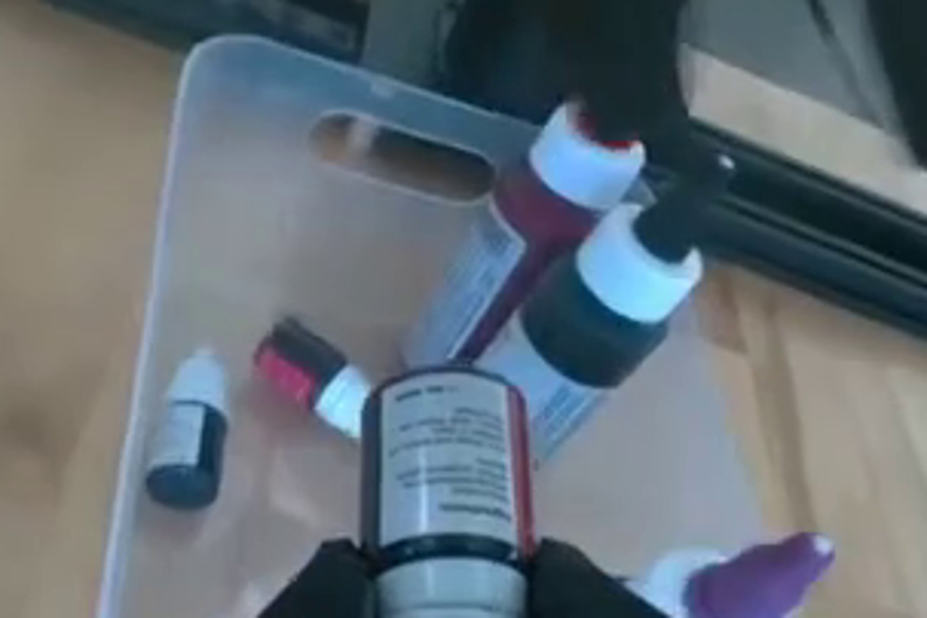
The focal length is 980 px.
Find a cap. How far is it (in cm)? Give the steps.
Location: (585, 169)
Edge pixels: (540, 137), (629, 186)
Size in pixels = √((629 - 540)² + (186 - 137)²) = 102 px
True size ≈ 2.7 cm
Depth = focal length × true size / size in pixels = 980 × 2.7 / 102 = 25.9 cm
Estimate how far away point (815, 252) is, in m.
0.429
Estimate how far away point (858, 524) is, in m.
0.358
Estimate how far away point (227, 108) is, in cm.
26.9
